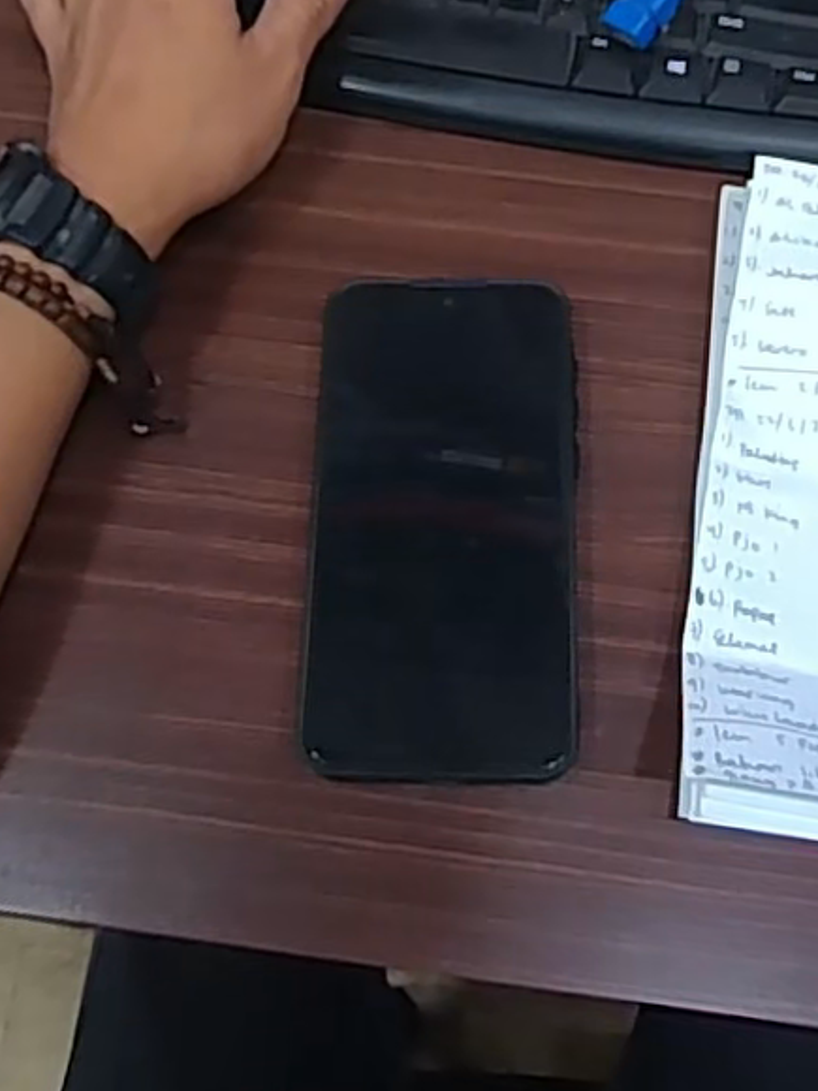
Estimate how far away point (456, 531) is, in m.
0.347
